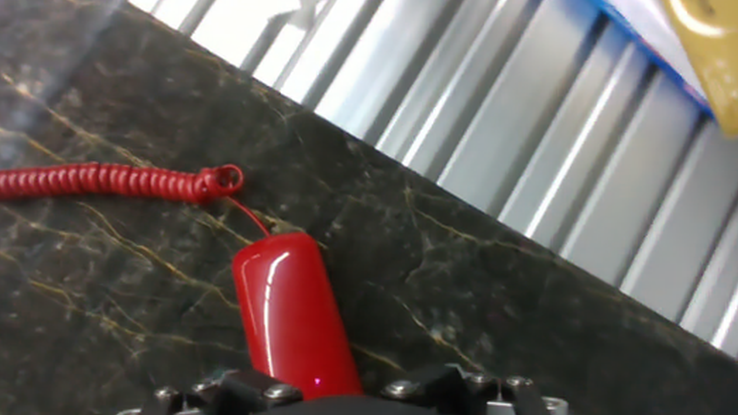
Q1. Distance of the spot at pixel (291,4) relative to the spot at pixel (294,69)? (Unit: millimetres)
A1. 39 mm

Q2. Distance of the spot at pixel (477,110) relative to the spot at pixel (476,249)? (Unit: millimetres)
A2. 80 mm

Q3. Distance of the spot at pixel (601,251) relative to the spot at pixel (267,88)? (Unit: millimetres)
A3. 211 mm

Q4. What distance separates the spot at pixel (267,189) from the camera? (Unit: millimetres)
A4. 349 mm

Q5. Please tell me the depth of the spot at pixel (291,4) as seen from the camera. (Unit: millimetres)
A5. 365 mm

Q6. Estimate how far from the lens the spot at pixel (477,110) is. (Unit: millimetres)
A6. 369 mm

Q7. From the camera's point of view, is the spot at pixel (601,251) more than 200 mm away?
A7. yes

